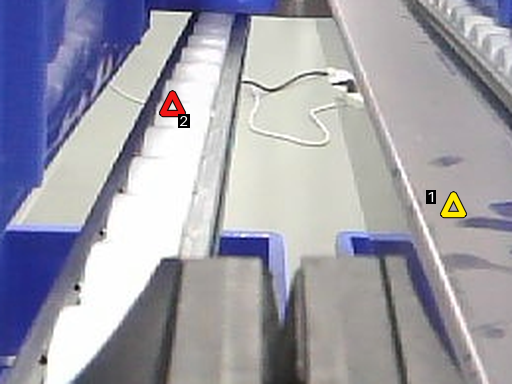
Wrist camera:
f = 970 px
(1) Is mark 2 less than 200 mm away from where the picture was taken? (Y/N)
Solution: N
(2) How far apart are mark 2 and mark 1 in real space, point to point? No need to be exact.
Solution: Just about 182 mm.
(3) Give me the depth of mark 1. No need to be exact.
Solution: I'd estimate 285 mm.
